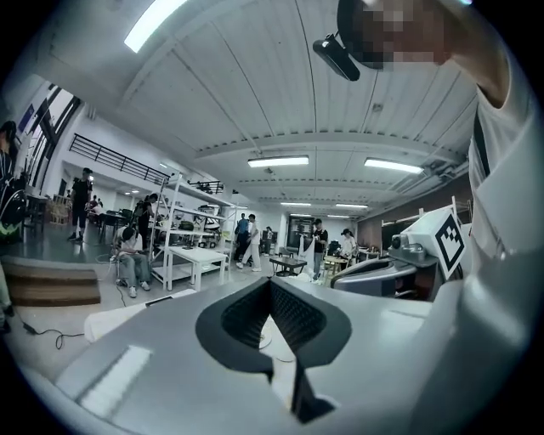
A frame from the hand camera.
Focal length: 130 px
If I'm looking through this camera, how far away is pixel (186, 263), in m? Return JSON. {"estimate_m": 2.671}
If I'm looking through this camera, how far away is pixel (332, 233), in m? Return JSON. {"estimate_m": 5.880}
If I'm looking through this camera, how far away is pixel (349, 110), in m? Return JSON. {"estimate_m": 1.243}
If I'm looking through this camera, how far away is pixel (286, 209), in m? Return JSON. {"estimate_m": 5.520}
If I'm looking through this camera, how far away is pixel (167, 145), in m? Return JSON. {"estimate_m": 2.033}
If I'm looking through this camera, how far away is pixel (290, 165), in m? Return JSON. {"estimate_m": 2.993}
